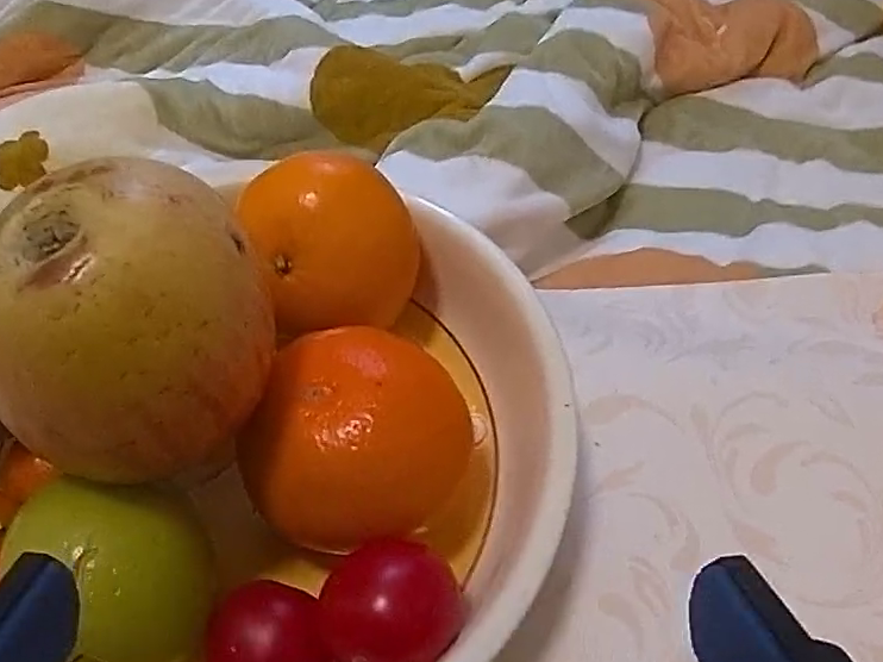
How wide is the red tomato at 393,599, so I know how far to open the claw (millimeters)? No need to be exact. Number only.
32
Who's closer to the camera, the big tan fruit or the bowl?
big tan fruit
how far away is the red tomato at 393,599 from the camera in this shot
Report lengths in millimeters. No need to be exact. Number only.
148
